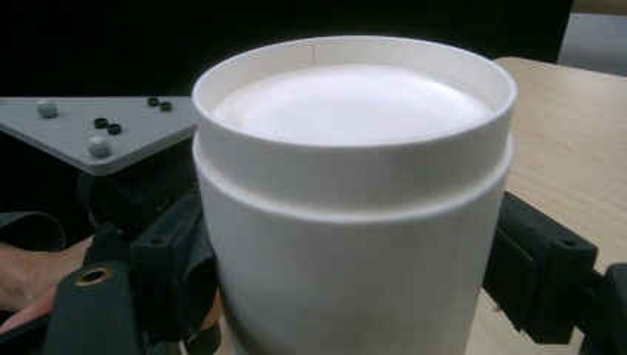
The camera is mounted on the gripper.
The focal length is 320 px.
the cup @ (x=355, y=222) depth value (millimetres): 40
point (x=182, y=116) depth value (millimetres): 116
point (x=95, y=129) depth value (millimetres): 103
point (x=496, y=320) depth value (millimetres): 209
